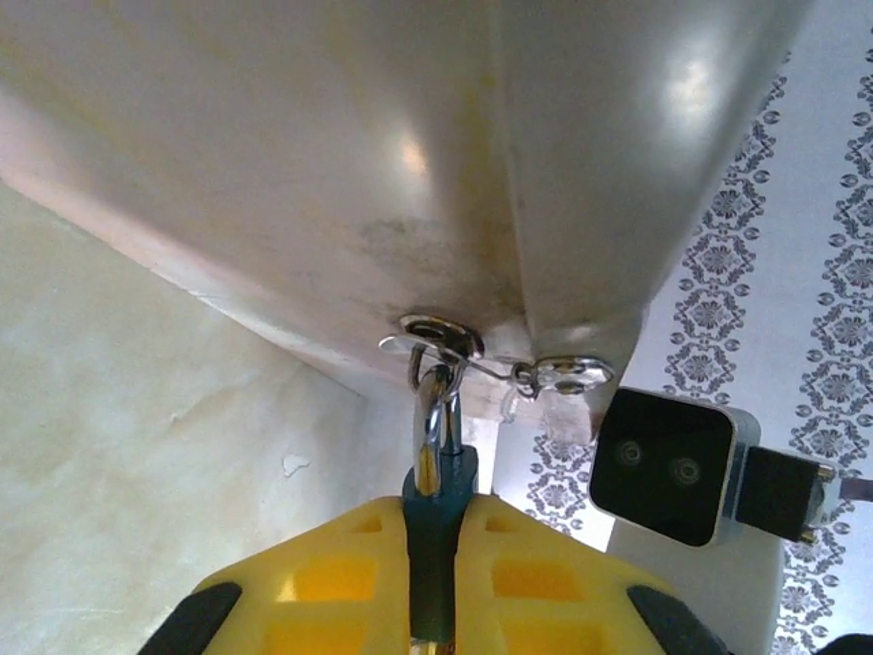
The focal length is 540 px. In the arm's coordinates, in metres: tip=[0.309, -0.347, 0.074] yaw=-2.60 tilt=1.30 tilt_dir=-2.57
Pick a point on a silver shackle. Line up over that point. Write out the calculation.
Silver shackle: at (434, 416)
Going straight down, the gripper lands at: (159, 469)
Offset right in the picture ≈ 0.003 m
Offset up in the picture ≈ 0.021 m
Picture right, in the arm's axes = (cos(yaw), sin(yaw)) = (cos(-2.60), sin(-2.60)) = (-0.857, -0.516)
Picture up, in the arm's axes = (-sin(yaw), cos(yaw)) = (0.516, -0.857)
Move = offset right × picture right + offset up × picture up = 0.003 × (-0.857, -0.516) + 0.021 × (0.516, -0.857) = (0.008, -0.020) m
New position = tip + move = (0.309, -0.347) + (0.008, -0.020) = (0.317, -0.367) m
Length of the move = √(0.008² + (-0.020)²) = 0.022 m
Lined up already (within 0.02 m)? 0.022 ≥ 0.02, so no
